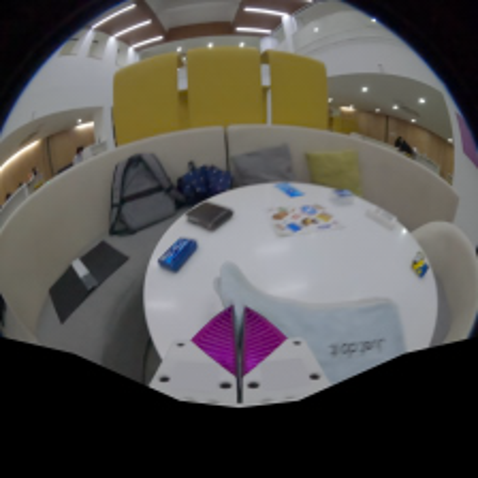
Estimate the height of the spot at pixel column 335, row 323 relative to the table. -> 3.6 centimeters
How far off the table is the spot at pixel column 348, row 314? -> 3.4 centimeters
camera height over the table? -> 28.8 centimeters
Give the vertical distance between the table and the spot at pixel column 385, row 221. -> 1.7 centimeters
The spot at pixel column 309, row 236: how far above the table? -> 0.0 centimeters
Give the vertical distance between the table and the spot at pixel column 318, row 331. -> 3.8 centimeters
